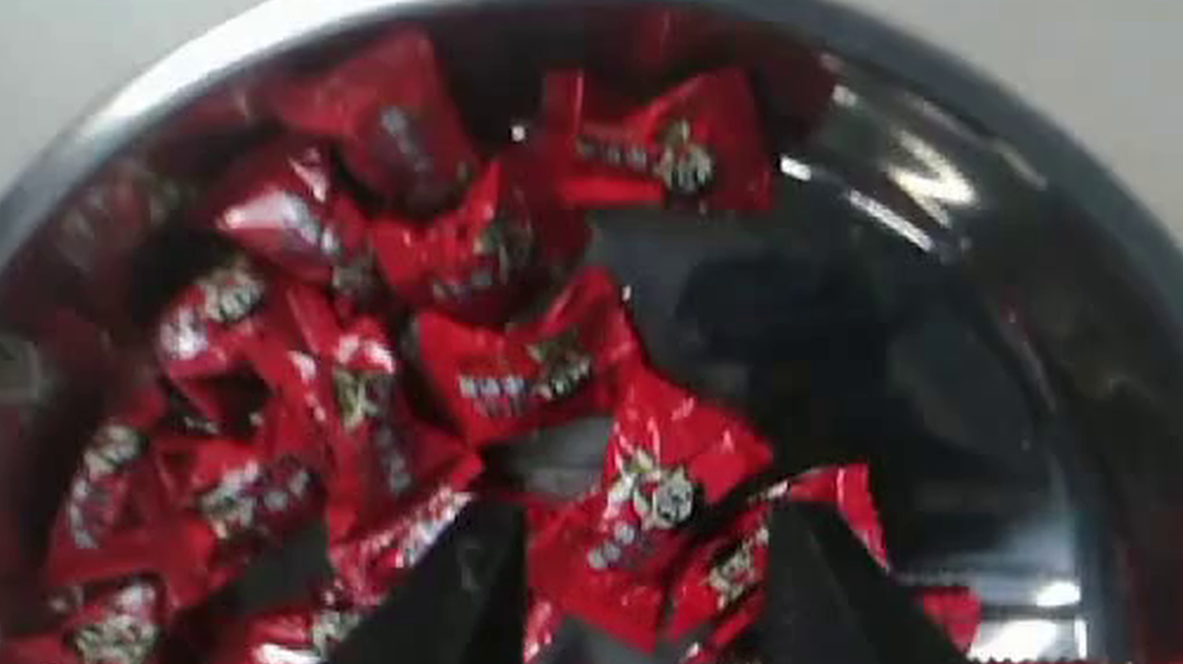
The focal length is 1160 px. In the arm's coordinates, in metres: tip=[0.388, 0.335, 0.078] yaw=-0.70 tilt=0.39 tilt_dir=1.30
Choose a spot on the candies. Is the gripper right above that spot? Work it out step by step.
Candies: pixel (498, 370)
Spot straight below the gripper: (719, 462)
Error right in the picture ≈ -0.037 m
Error up in the picture ≈ 0.015 m
Picture right, in the arm's axes = (cos(yaw), sin(yaw)) = (cos(-0.70), sin(-0.70)) = (0.765, -0.644)
Picture up, in the arm's axes = (-sin(yaw), cos(yaw)) = (0.644, 0.765)
Move = error right × picture right + error up × picture up = -0.037 × (0.765, -0.644) + 0.015 × (0.644, 0.765) = (-0.019, 0.035) m
Target = tip + move = (0.388, 0.335) + (-0.019, 0.035) = (0.369, 0.370) m
Length of the move = √((-0.019)² + 0.035²) = 0.040 m
Lined up (within 0.02 m)? 0.040 ≥ 0.02, so no
